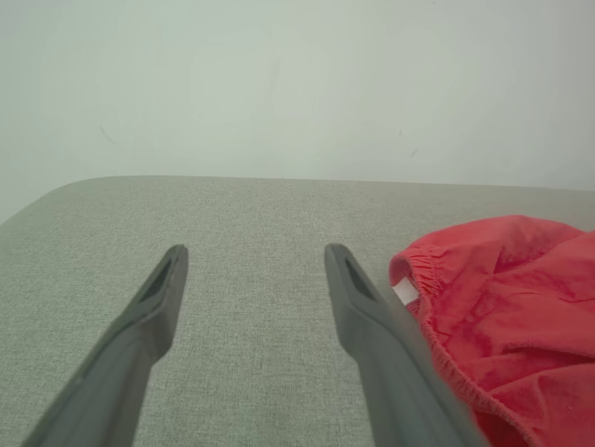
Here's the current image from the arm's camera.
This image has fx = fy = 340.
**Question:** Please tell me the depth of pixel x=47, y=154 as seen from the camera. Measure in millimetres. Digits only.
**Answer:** 625

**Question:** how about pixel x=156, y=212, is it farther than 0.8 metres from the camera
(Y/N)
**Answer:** N

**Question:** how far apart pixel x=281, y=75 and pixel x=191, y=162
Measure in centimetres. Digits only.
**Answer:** 23.2

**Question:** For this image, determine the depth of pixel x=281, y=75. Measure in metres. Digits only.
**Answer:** 0.616

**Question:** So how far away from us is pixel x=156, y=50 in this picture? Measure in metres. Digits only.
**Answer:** 0.574

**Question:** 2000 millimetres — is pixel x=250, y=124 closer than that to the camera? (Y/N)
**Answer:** Y

